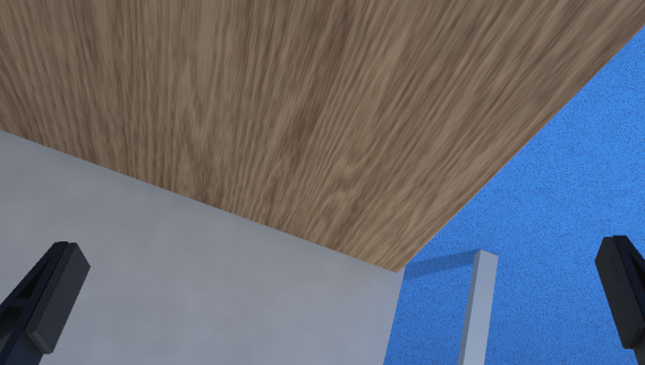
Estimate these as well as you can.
estimated depth of the spot at pixel (7,158) - 71.8cm
d(the spot at pixel (399,243), the spot at pixel (7,158)) - 46.8cm
camera range to the spot at pixel (160,104) - 57.4cm
Euclidean the spot at pixel (266,311)–the spot at pixel (154,187) - 20.6cm
